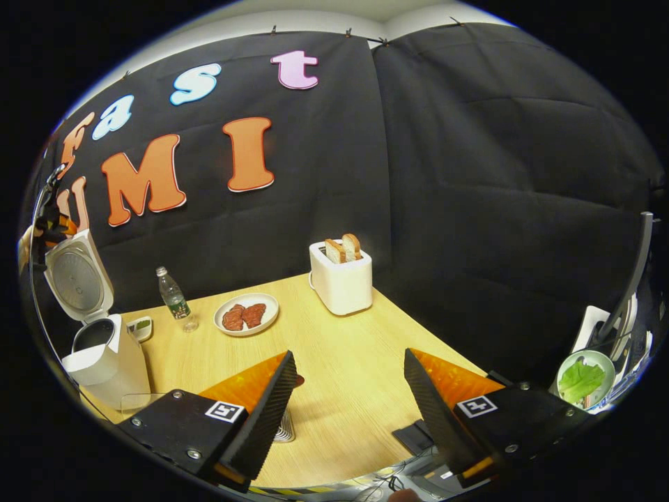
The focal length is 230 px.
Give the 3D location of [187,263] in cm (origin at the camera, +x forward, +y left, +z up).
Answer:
(68.6, 54.2, -4.7)

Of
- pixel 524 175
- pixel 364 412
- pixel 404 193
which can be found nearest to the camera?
pixel 364 412

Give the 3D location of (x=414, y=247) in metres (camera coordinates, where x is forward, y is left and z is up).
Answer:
(0.831, -0.311, 0.018)

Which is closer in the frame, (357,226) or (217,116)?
(217,116)

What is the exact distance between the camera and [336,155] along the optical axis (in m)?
0.775

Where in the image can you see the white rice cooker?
(106, 355)

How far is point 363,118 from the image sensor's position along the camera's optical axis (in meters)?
0.749

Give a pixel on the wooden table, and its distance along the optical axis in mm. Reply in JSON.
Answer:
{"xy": [343, 390], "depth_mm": 323}

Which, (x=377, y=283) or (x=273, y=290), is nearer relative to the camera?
(x=273, y=290)

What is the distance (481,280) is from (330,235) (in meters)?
0.595

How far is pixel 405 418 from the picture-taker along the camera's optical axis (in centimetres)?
24.0

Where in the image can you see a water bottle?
(174,296)

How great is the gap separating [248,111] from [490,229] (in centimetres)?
91.6

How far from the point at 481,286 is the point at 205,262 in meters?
0.969

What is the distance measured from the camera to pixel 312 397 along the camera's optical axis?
0.314m

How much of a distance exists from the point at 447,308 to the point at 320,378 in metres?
0.600

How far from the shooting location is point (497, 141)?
0.442 m

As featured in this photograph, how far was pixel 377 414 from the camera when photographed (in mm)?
260

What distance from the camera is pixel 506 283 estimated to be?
1.749 ft

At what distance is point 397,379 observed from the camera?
33.0 centimetres
